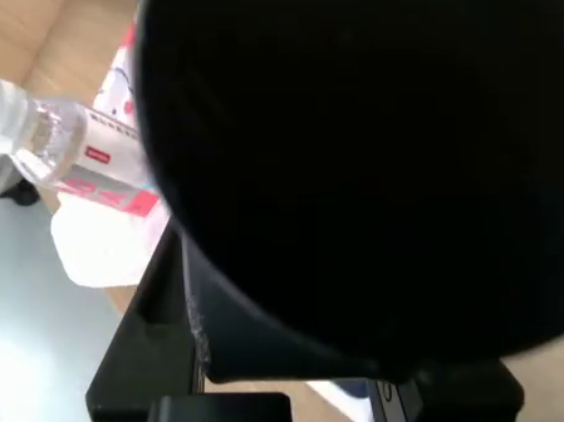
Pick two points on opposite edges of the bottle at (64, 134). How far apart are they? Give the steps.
Actual size ≈ 5.2 cm
Edge pixels: (49, 185), (75, 101)
Apparent size = √((75 − 49)² + (185 − 101)²) = 88 px
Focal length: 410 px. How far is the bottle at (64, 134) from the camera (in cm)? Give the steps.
Distance = focal length × actual size ÷ apparent size = 410 × 5.2 ÷ 88 = 24.2 cm
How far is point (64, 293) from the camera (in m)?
1.791
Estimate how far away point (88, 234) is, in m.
0.355
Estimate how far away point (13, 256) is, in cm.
215.6
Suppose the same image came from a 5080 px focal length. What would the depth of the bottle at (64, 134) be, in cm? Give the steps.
Distance = focal length × actual size ÷ apparent size = 5080 × 5.2 ÷ 88 = 300.2 cm
